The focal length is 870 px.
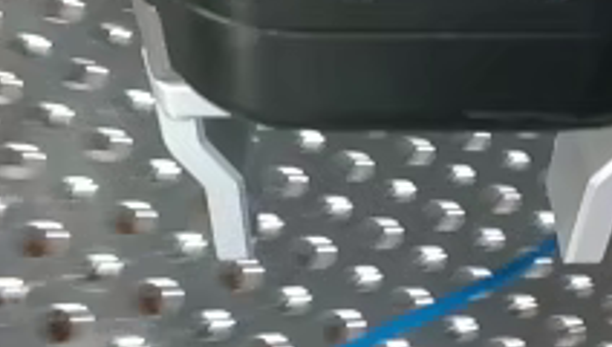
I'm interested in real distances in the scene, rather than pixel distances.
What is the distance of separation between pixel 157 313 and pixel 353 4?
0.428ft

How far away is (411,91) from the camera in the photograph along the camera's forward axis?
90 millimetres

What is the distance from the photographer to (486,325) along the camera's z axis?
0.222 meters

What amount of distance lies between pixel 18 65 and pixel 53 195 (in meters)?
0.035

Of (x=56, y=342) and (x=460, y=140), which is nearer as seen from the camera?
(x=56, y=342)

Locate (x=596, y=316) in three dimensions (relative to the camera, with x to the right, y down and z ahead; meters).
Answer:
(0.079, 0.039, 0.235)

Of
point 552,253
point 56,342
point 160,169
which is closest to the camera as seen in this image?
point 56,342

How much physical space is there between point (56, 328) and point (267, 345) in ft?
0.151

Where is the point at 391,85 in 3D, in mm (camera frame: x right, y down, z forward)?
(9, -9, 89)

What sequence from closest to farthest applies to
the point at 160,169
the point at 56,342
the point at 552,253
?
the point at 56,342 < the point at 160,169 < the point at 552,253

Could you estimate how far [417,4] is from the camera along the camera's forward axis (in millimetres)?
80

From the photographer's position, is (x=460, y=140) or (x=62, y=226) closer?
(x=62, y=226)

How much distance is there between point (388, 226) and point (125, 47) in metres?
0.081

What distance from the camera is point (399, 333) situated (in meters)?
0.213

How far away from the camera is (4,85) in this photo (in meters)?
0.209

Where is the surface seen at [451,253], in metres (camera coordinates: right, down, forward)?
(0.038, 0.021, 0.229)

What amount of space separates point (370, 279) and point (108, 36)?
91 mm

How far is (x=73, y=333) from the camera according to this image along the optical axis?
189 millimetres

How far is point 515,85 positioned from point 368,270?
5.23 inches

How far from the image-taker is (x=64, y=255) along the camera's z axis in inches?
7.71

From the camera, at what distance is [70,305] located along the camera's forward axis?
0.191 meters

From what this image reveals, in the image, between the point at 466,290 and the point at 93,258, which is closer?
the point at 93,258

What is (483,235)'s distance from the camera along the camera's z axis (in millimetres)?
237
